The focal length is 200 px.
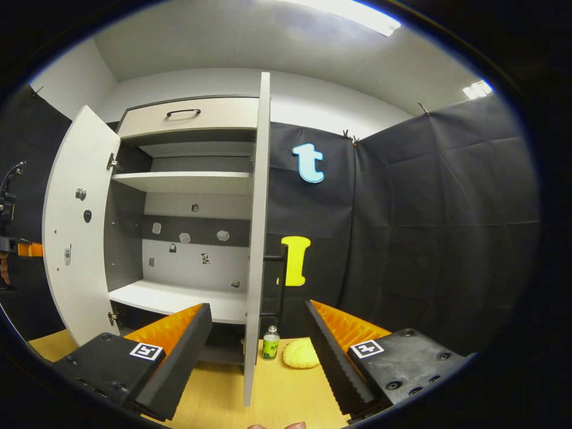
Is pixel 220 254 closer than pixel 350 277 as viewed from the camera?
Yes

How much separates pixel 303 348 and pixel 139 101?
224.3 cm

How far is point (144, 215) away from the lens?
56.6cm

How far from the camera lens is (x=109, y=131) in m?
0.295

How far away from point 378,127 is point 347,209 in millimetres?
1301

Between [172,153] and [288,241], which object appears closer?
[172,153]

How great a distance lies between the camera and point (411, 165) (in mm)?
747

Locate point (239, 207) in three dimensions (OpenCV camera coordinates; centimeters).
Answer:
(-16.5, -3.1, 67.2)

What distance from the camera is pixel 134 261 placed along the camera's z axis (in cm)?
49.4

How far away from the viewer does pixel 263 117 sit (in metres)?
0.217

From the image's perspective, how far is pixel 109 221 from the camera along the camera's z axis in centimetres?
35.9

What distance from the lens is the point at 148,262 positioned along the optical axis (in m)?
0.555

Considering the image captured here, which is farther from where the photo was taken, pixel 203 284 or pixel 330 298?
pixel 330 298

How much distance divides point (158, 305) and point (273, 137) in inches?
39.68

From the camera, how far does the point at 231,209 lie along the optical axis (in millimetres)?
663

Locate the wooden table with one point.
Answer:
(284,393)

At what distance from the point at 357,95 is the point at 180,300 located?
248.8cm

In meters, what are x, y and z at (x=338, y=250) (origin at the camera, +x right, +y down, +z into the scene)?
(0.291, 0.217, 0.993)
